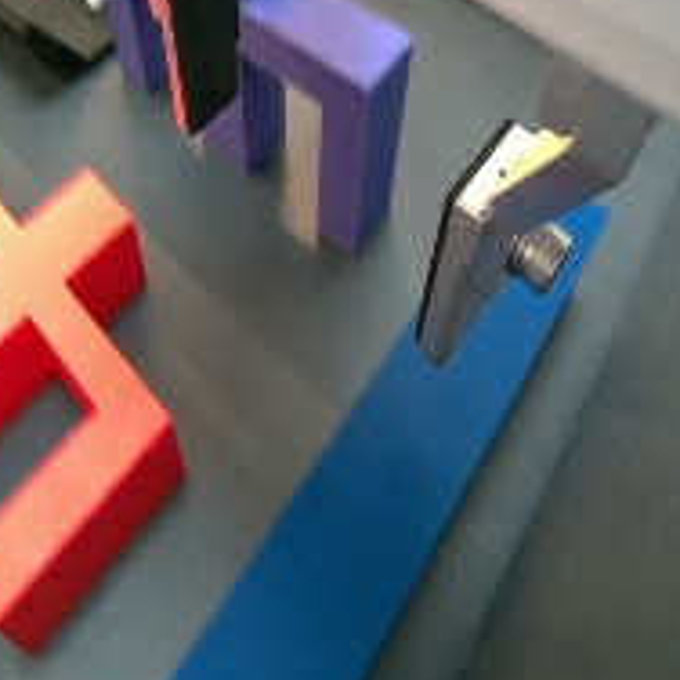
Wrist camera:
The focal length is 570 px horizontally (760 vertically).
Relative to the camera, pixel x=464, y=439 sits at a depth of 17.6 cm.
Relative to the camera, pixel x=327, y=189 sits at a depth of 23.6 cm.
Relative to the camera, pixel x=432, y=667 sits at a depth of 18.2 cm.
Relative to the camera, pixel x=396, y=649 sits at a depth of 18.3 cm.
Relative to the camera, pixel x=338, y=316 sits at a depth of 23.7 cm.
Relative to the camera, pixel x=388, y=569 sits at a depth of 15.8 cm.
